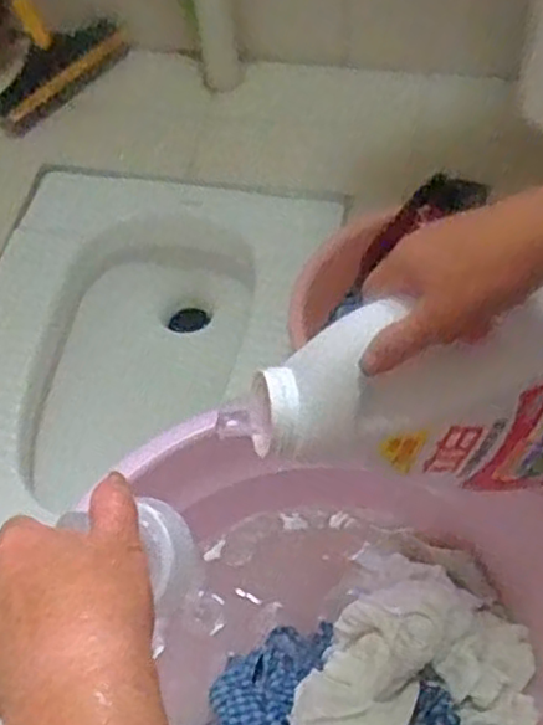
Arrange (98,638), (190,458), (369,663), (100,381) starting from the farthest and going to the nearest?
1. (100,381)
2. (190,458)
3. (369,663)
4. (98,638)

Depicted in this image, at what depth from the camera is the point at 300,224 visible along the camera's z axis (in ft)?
3.51

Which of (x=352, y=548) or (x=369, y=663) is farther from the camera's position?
(x=352, y=548)

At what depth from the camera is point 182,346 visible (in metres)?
1.18

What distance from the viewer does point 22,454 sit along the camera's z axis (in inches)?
37.14

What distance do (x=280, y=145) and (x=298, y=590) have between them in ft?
1.98

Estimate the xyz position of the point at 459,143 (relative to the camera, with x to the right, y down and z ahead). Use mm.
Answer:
(235, -266, 1108)

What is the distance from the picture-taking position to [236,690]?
680 millimetres

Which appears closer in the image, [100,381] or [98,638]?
[98,638]

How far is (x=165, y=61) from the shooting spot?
1.20 metres

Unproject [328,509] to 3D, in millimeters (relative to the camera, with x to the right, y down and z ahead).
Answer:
(55, 141, 782)

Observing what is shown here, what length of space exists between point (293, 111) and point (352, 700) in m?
0.80

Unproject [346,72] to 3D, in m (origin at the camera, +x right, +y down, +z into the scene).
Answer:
(0.097, -0.367, 1.164)

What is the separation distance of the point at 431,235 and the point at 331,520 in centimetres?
39.3

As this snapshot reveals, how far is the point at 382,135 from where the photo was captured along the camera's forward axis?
1.12 metres

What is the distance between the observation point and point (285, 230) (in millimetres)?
1060

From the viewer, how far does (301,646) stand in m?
0.71

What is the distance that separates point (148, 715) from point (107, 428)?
92.0 cm

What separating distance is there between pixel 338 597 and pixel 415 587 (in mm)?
92

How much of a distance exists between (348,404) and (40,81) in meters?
0.85

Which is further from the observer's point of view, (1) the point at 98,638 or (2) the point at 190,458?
(2) the point at 190,458

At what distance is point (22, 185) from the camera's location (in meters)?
1.16

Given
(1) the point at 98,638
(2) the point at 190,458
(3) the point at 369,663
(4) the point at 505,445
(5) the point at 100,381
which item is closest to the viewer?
(1) the point at 98,638
